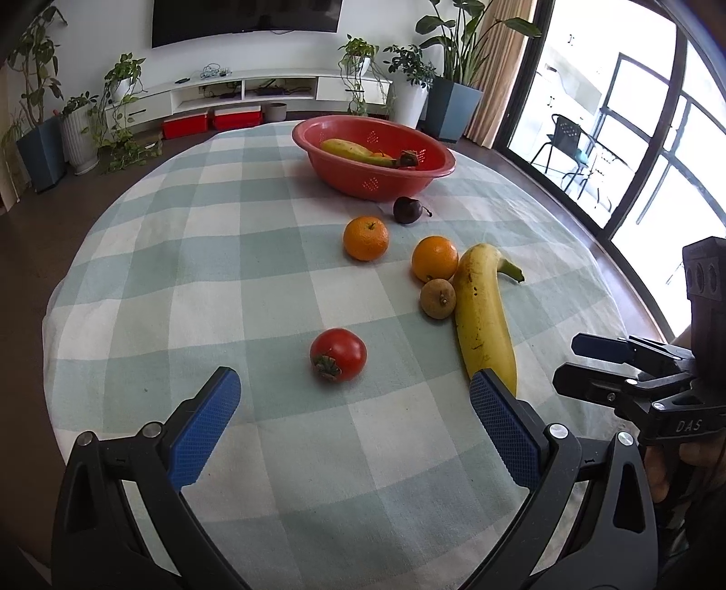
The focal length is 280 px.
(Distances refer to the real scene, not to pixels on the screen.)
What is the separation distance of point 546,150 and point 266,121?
102.25 inches

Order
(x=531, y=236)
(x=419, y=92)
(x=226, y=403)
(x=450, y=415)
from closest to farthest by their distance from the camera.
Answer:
(x=226, y=403) < (x=450, y=415) < (x=531, y=236) < (x=419, y=92)

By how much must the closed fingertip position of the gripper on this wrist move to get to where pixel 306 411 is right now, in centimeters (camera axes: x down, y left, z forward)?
(3.8, 2.8, 2.6)

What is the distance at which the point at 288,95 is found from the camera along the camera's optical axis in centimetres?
155.5

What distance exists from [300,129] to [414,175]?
0.159 meters

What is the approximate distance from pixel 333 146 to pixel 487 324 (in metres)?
0.237

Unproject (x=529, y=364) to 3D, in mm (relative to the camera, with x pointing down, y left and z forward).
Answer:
(64, -152, 202)

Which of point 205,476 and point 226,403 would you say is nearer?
point 226,403

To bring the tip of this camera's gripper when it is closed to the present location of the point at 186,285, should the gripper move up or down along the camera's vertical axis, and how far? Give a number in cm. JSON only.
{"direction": "up", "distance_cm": 3.9}

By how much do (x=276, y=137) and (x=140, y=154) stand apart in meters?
1.621

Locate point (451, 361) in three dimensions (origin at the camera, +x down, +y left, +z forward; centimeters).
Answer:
(5.2, -7.3, 19.5)

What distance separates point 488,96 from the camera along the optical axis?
1929mm

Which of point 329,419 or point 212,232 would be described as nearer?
point 329,419

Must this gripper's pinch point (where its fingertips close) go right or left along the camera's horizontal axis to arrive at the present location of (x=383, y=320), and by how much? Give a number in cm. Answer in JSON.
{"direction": "right", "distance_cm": 2.2}

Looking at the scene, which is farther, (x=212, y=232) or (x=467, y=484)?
(x=212, y=232)

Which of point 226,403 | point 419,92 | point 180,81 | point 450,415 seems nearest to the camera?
point 226,403

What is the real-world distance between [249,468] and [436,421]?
0.120m

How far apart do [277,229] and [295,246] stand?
3.0cm

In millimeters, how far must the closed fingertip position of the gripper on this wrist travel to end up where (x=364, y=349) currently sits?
39

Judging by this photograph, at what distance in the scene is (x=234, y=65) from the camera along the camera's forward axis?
1.397m

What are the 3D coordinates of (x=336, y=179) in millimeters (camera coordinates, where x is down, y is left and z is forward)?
(-121, 19, 290)

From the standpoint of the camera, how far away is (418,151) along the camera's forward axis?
0.362 meters

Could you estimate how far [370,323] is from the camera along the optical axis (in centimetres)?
20.6

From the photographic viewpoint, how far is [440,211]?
0.329 m

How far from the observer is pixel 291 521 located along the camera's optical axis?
0.366 ft

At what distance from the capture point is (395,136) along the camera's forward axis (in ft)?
1.227

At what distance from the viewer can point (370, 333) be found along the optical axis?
20.1 cm
